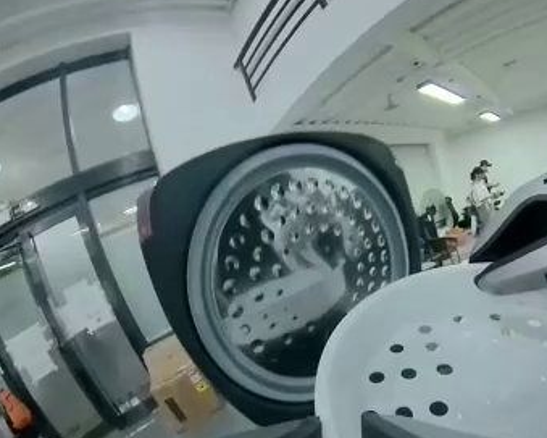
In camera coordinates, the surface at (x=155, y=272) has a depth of 15.3 cm.
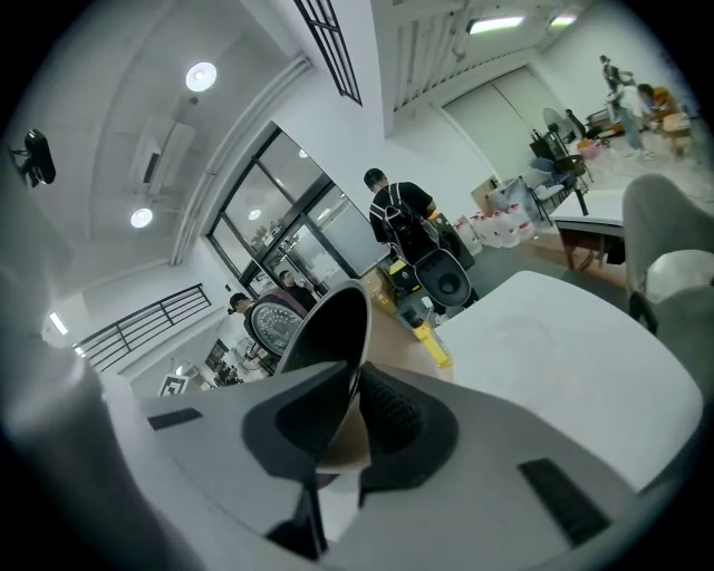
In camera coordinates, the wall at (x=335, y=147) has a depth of 251.2 cm.
